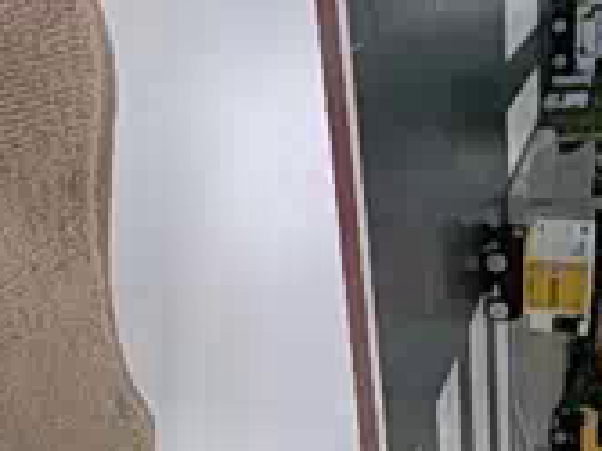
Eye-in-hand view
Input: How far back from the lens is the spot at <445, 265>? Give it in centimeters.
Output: Depth: 421.4 centimeters.
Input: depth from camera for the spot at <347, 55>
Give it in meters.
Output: Close to 2.835 meters.
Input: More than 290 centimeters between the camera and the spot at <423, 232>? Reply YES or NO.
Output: YES
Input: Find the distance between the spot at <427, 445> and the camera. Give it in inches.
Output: The spot at <427, 445> sits about 157.3 inches away.
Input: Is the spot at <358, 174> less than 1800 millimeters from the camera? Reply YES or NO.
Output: NO
